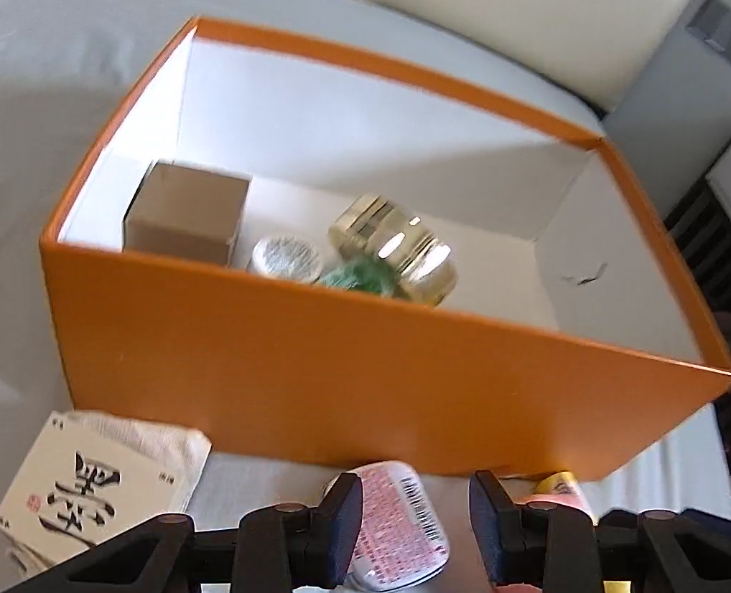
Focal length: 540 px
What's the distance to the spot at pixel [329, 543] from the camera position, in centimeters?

9.7

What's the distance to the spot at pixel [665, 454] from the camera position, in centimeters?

32.2

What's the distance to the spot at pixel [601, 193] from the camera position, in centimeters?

34.5

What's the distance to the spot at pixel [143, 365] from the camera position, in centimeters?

18.3

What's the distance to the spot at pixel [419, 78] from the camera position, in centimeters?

32.2

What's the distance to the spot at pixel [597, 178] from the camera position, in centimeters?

35.1

